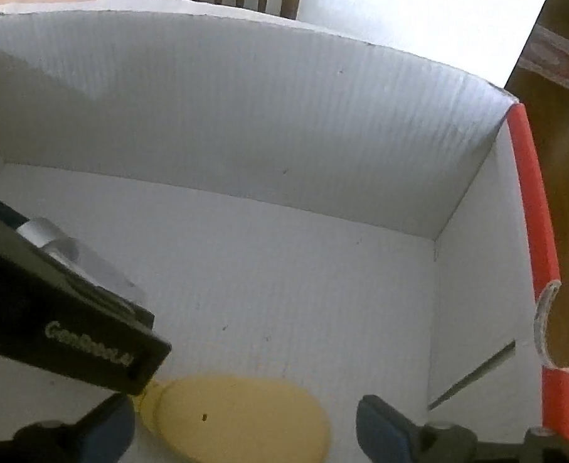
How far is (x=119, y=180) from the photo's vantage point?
262mm

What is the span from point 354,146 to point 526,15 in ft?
3.226

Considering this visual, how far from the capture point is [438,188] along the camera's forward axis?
23.1 centimetres

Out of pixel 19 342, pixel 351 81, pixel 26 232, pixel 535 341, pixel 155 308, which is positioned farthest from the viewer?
pixel 155 308

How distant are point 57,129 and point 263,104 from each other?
11.9 cm

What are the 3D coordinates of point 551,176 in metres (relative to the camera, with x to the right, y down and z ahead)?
(0.982, -0.231, 1.520)

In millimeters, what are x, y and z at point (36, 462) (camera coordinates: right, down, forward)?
(-45, 41, 68)

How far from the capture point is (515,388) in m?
0.131

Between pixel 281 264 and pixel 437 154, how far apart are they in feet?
0.317

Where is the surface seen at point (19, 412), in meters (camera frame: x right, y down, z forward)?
(-0.121, 0.080, 0.177)

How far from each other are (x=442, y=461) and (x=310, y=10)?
112.0 cm

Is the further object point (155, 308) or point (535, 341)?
point (155, 308)

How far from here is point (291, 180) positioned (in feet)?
0.811

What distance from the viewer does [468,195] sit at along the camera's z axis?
8.70 inches

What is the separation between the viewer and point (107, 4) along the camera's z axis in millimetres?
392

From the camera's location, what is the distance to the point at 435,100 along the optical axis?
0.637ft

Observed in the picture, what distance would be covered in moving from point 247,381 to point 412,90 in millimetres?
143

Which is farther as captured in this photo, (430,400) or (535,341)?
(430,400)

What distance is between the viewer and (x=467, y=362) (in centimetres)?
17.5

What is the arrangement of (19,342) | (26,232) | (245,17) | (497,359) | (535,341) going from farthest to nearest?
(245,17) → (26,232) → (497,359) → (535,341) → (19,342)

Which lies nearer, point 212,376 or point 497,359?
point 497,359

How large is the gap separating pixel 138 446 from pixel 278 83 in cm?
17.0

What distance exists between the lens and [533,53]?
2028mm
